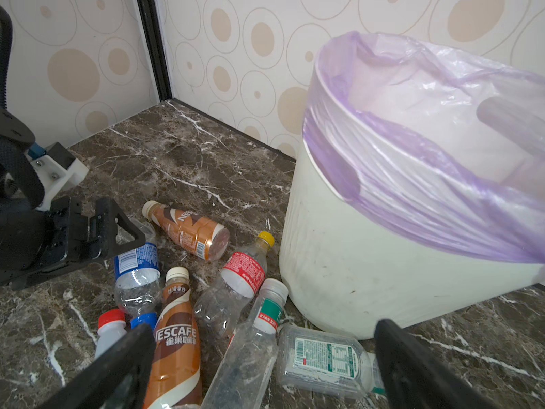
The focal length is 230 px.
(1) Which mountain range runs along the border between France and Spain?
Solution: The Pyrenees run along the border between France and Spain.
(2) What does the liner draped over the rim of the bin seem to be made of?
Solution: Thin plastic.
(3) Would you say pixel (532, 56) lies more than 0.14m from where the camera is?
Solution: yes
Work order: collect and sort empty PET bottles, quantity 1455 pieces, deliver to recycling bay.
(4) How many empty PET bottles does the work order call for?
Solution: 1455 pieces.
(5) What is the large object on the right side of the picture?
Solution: It is a white bin with a bag lining it.
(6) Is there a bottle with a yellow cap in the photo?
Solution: Yes, there is.
